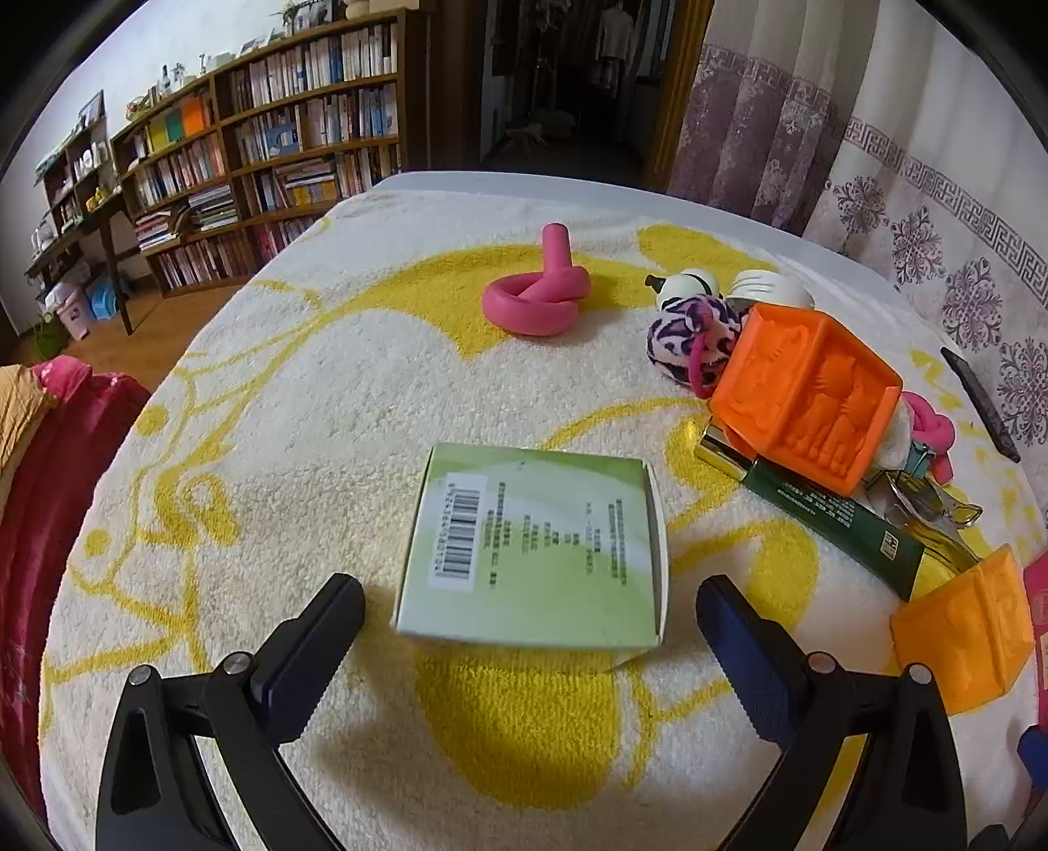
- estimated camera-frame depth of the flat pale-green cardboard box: 7.8cm.
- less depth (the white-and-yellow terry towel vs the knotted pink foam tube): The white-and-yellow terry towel.
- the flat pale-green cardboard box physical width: 5.2cm.
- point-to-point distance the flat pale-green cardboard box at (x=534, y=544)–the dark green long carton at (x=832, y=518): 12.5cm.
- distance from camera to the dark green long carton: 12.3cm.
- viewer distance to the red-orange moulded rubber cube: 10.9cm.
